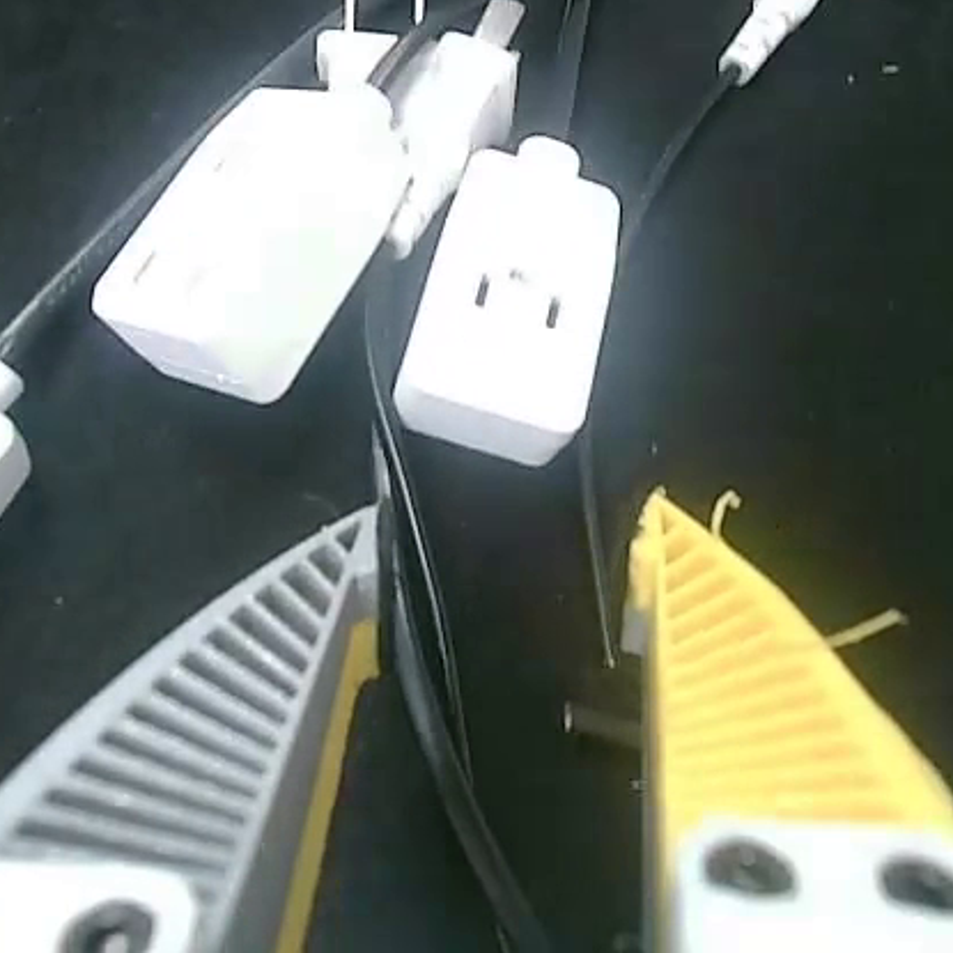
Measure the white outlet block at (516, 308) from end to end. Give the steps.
Physical size ≈ 5.8 cm
Opposite edges: (475, 448), (566, 144)
Apparent size = √((566 - 475)² + (448 - 144)²) = 317 px
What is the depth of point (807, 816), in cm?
8.2
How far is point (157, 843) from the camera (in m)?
0.08
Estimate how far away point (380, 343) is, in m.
0.18
